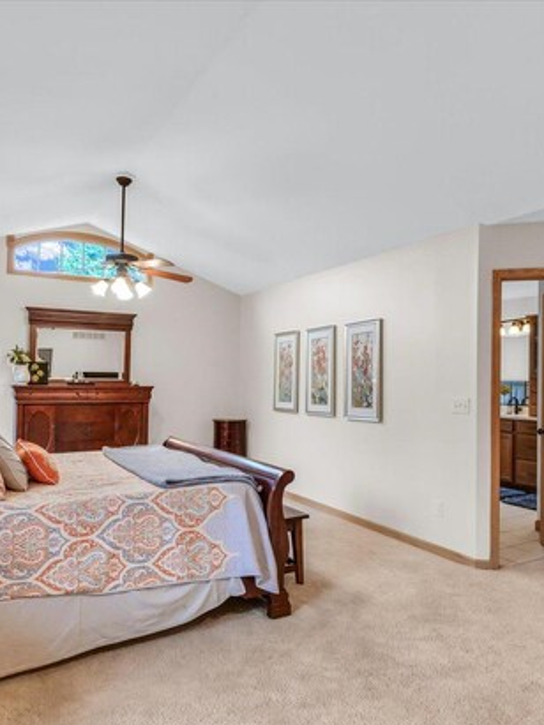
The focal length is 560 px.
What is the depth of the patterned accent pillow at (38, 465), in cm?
302.5
